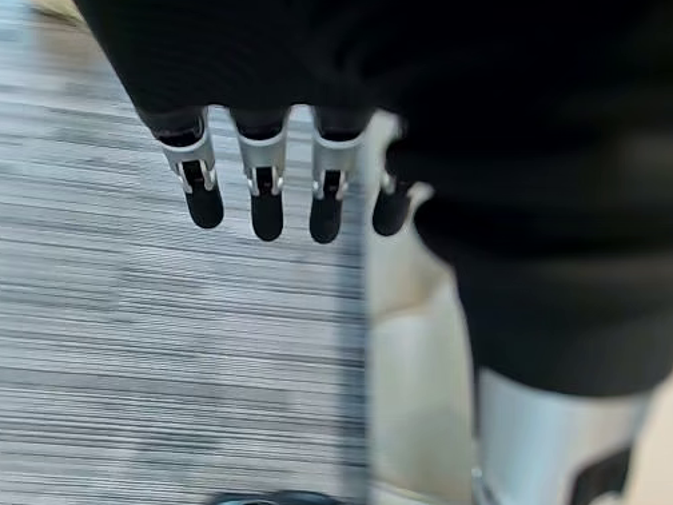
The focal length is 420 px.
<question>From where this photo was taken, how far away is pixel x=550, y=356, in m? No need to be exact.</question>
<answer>0.07 m.</answer>
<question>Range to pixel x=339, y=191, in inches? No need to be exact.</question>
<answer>The camera is 7 in from pixel x=339, y=191.</answer>
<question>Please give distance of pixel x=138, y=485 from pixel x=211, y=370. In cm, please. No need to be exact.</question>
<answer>It's about 17 cm.</answer>
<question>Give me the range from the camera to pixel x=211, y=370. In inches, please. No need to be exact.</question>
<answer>23 in, roughly.</answer>
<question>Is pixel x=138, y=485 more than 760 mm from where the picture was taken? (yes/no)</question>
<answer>no</answer>
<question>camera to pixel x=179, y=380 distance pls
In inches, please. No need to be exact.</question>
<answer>Maybe 22 in.</answer>
